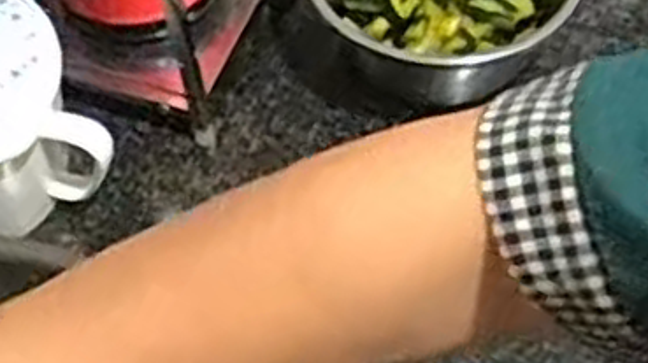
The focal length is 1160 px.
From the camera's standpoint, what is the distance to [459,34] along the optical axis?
74.8cm

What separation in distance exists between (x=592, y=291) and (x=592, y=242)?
0.015 m

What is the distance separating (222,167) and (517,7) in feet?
0.742

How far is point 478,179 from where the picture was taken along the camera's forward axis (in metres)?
0.337

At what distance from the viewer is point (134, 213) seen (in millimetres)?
732

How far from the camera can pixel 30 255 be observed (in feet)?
1.788

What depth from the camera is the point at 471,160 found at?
0.340 metres

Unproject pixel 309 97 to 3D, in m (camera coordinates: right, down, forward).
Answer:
(-0.010, -0.057, 0.783)

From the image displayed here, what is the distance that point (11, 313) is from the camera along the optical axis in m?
0.385

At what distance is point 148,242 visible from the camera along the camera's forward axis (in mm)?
376

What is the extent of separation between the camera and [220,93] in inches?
31.04

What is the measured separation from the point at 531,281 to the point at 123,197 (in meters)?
0.444

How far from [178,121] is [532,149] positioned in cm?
46.0

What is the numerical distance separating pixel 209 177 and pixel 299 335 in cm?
39.2

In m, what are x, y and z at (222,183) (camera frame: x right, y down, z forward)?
(-0.065, 0.001, 0.736)

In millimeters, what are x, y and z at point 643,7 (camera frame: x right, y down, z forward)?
(223, -122, 815)

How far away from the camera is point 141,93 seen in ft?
2.463
